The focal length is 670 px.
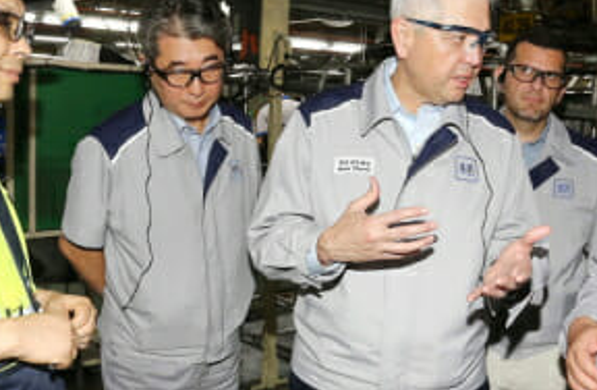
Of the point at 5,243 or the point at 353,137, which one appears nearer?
the point at 5,243

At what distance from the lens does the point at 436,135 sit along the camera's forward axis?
1840 mm

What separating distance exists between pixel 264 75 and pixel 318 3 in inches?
109

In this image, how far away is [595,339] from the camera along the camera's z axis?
4.81 ft

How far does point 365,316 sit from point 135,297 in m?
0.90

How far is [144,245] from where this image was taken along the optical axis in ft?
7.64

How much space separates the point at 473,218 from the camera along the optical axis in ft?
6.01

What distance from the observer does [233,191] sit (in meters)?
2.52

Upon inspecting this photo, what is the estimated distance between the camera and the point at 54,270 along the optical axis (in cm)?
432

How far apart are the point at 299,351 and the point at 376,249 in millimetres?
539

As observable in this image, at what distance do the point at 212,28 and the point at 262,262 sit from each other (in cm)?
97

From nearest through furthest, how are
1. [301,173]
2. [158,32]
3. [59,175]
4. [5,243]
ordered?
[5,243] < [301,173] < [158,32] < [59,175]

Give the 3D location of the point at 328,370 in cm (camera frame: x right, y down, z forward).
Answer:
(8, 47, 183)

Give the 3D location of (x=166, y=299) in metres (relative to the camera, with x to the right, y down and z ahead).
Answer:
(-0.43, 0.35, 2.30)

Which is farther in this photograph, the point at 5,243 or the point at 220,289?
the point at 220,289

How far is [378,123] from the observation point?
186 cm

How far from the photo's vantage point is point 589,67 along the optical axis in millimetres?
4426

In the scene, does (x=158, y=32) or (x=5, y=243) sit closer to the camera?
(x=5, y=243)

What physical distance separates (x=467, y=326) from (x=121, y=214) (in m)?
1.23

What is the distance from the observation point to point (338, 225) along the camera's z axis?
1632 mm

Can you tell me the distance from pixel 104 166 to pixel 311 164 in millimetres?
842

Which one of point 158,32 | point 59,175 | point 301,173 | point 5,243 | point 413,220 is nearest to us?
point 5,243

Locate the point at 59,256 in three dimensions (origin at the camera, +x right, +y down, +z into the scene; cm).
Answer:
(-149, 38, 436)
